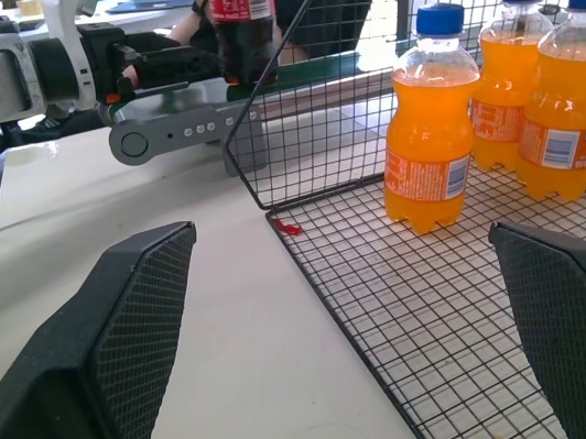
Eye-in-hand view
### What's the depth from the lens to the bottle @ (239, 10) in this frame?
I'd estimate 0.403 m.

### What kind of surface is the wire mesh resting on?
A smooth white tabletop

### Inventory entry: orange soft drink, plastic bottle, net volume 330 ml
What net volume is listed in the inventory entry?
330 ml

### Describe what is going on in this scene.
Bottles of orange drink stand on a black wire mesh rack on a white surface, between the dark jaws of a gripper. In the background, another robotic gripper is by a bottle of dark drink with a red label.

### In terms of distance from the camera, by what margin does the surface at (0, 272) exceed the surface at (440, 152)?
I'd say 0.056 m.

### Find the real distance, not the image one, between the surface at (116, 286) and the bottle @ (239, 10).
0.394 m or so.

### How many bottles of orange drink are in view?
There are three bottles of orange drink.

